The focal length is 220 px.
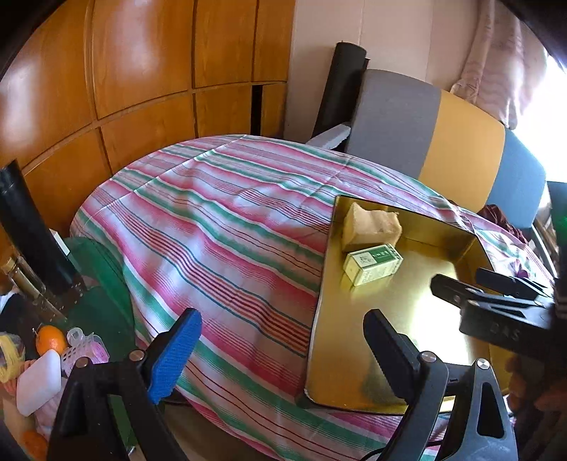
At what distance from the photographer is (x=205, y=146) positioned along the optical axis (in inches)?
21.58

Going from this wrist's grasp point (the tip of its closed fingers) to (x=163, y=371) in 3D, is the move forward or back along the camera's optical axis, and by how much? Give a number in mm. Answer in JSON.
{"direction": "back", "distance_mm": 65}

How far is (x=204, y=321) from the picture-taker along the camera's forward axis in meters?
0.208

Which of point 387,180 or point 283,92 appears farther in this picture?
point 283,92

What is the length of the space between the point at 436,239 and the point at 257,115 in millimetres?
1030

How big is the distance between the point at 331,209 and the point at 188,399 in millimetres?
341

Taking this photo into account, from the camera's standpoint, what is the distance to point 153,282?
0.226 m

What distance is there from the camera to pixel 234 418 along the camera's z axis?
0.146 meters

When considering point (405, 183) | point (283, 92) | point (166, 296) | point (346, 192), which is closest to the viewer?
point (166, 296)

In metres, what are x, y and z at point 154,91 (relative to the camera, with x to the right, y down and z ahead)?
(-0.404, -0.496, 0.465)

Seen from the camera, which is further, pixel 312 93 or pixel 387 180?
pixel 312 93

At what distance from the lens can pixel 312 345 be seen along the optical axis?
0.485 ft

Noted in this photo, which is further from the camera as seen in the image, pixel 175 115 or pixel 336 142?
pixel 336 142

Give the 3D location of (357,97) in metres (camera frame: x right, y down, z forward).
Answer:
(0.366, -0.730, 0.823)

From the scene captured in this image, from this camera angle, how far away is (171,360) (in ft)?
0.241

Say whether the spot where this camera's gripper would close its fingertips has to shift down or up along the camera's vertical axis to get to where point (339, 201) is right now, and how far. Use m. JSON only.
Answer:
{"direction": "up", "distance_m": 0.103}

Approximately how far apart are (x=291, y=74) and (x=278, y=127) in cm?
37.4

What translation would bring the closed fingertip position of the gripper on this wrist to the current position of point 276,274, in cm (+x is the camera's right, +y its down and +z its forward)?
(-0.6, -0.3, 12.9)

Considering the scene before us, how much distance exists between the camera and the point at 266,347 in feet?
0.638

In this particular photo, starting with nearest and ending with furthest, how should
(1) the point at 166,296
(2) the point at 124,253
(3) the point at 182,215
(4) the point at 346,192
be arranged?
(1) the point at 166,296, (2) the point at 124,253, (3) the point at 182,215, (4) the point at 346,192

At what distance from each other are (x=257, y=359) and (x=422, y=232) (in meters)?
0.308

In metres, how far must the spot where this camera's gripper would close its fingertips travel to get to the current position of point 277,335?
0.091

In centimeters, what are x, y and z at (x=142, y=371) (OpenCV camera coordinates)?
(-5.3, 4.6, 6.0)

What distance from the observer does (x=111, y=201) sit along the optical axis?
0.352 metres

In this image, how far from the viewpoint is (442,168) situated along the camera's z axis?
72.8cm

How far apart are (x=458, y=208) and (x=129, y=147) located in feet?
3.287

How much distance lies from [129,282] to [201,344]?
12.5 cm
